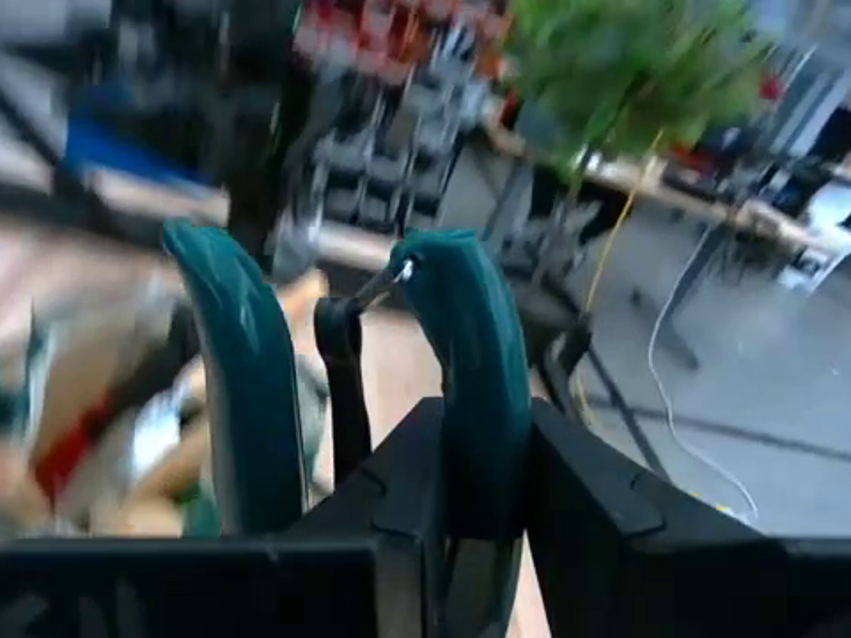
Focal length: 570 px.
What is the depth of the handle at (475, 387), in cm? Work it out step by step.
Actual size ≈ 4.9 cm
Opposite edges: (439, 232), (511, 537)
Size in the image = √((511 - 439)² + (537 - 232)²) = 313 px
Distance from the camera = focal length × actual size / size in the image = 570 × 4.9 / 313 = 8.9 cm
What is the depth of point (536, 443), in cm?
8.6
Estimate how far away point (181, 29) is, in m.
0.434
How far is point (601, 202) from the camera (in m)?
3.122
